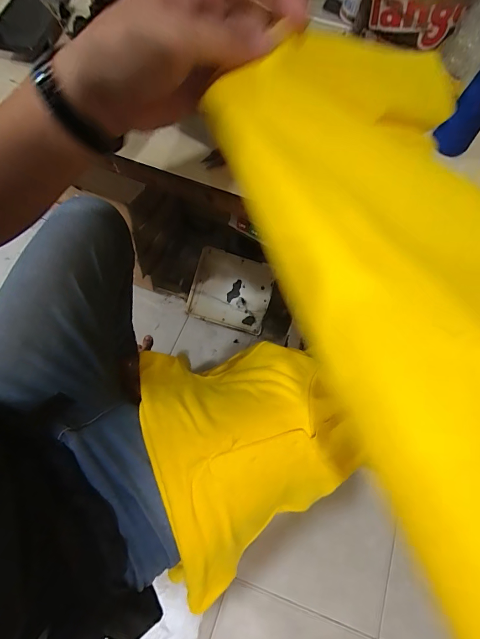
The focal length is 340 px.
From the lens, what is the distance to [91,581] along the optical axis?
370 mm

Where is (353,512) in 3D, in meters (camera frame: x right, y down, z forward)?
(0.307, 0.523, 0.924)

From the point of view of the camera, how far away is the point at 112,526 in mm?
397

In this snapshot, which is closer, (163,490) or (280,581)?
(163,490)

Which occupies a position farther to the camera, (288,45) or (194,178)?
(194,178)

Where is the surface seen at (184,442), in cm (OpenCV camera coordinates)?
(-7.3, 16.2, 45.0)

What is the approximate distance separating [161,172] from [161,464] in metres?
0.39

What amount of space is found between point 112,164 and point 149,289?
68.6cm

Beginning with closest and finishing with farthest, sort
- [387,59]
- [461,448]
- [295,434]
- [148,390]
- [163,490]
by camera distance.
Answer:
[461,448] < [387,59] < [163,490] < [295,434] < [148,390]

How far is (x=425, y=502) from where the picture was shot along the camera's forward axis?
0.682 ft

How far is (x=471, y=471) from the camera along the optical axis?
0.20 m

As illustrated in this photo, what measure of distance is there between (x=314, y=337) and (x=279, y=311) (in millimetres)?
921

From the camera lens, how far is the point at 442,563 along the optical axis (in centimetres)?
19.8

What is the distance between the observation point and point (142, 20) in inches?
7.80

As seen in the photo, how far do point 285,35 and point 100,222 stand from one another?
0.44 meters

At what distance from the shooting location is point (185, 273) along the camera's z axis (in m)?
1.19

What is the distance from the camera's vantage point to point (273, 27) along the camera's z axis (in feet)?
0.73

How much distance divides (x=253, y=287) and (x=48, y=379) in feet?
2.34

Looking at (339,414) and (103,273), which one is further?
(103,273)

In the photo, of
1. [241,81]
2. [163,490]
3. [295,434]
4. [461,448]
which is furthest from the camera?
[295,434]

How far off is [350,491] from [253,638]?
419mm

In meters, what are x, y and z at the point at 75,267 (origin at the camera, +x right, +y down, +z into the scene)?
(-0.260, -0.082, 0.540)

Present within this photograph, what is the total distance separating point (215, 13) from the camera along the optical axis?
20.5cm
